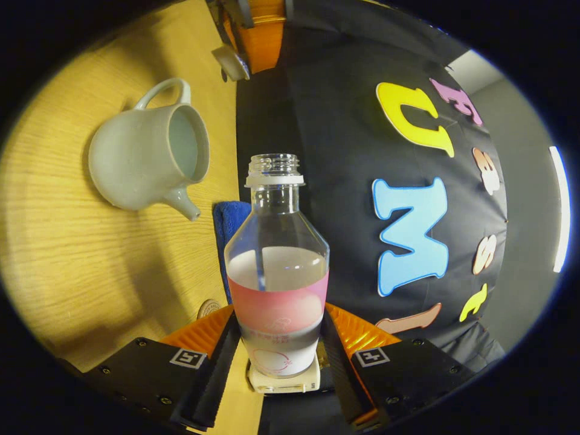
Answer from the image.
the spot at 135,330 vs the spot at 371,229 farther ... the spot at 371,229
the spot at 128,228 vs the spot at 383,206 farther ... the spot at 383,206
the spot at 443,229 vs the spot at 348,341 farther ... the spot at 443,229
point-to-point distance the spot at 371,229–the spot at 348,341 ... 43 cm
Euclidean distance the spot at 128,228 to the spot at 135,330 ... 11 cm
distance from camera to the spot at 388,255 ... 48 cm
